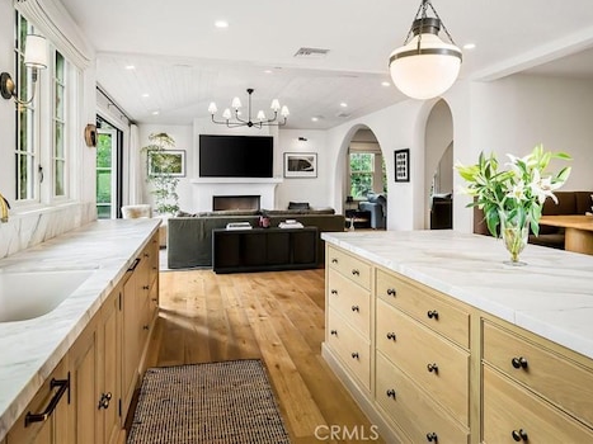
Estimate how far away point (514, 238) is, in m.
1.750
